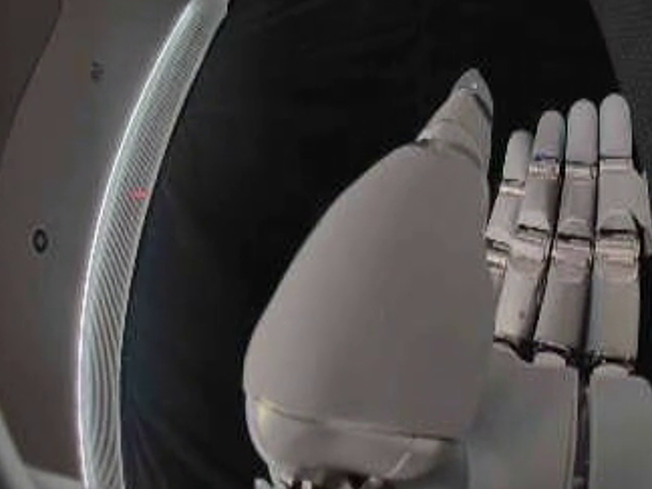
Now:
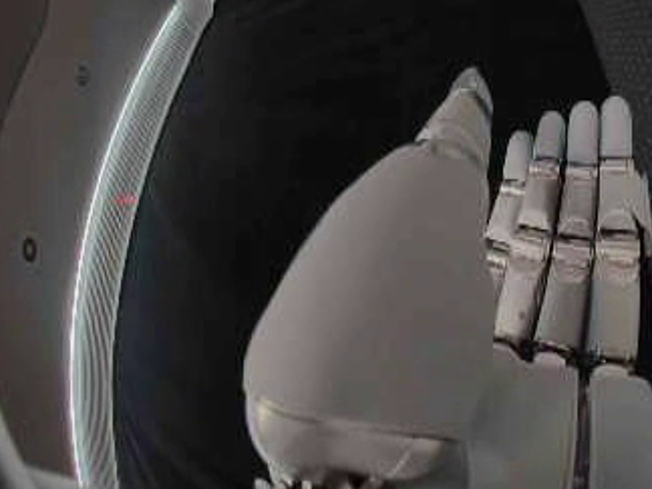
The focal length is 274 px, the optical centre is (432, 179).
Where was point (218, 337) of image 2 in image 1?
[227, 331]
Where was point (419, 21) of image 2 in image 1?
[433, 25]
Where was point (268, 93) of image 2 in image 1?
[282, 93]
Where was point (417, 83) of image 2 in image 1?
[431, 88]
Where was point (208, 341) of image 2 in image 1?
[217, 335]
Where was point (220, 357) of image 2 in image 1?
[229, 351]
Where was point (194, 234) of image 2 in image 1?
[205, 229]
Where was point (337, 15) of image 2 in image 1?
[351, 17]
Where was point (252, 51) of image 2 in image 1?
[266, 50]
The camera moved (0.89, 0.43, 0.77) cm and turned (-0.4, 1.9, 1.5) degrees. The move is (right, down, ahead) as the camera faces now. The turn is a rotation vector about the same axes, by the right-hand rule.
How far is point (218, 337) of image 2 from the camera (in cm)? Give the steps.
In image 1: (227, 331)
Lens distortion: too large to triangulate
Depth by eye ≈ 67.9 cm
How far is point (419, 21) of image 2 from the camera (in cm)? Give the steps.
In image 1: (433, 25)
Lens distortion: too large to triangulate
Depth by eye ≈ 94.1 cm
